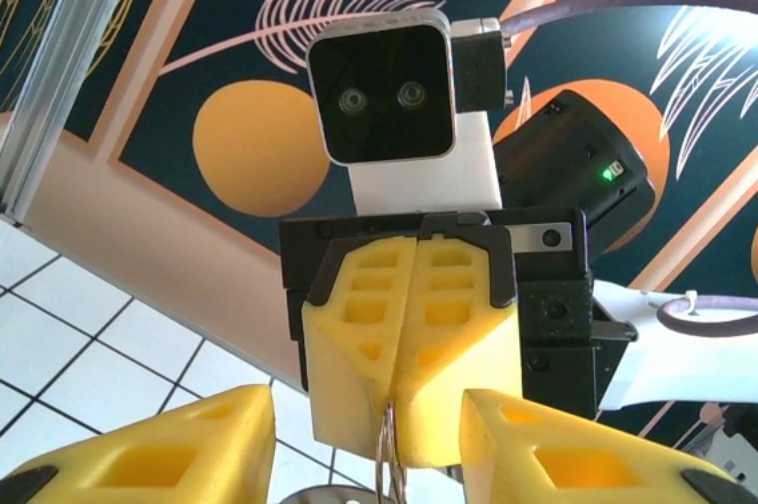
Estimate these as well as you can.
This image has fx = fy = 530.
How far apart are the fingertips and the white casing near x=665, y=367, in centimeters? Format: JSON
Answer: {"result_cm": 25.8}
